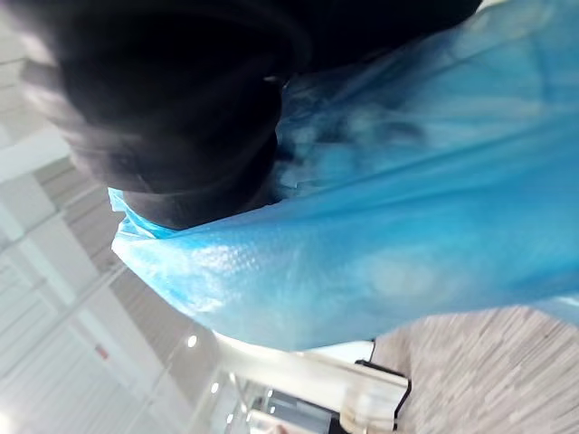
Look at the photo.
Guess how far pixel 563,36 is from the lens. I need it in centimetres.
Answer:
12.5 cm
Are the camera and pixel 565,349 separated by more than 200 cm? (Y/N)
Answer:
N
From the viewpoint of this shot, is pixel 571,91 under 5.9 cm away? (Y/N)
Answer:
N
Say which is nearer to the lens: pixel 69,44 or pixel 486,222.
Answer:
pixel 69,44
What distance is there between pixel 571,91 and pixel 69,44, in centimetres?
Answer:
21.3 cm
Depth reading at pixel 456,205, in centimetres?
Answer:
12.8 cm
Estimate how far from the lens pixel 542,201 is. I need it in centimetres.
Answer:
12.2 cm
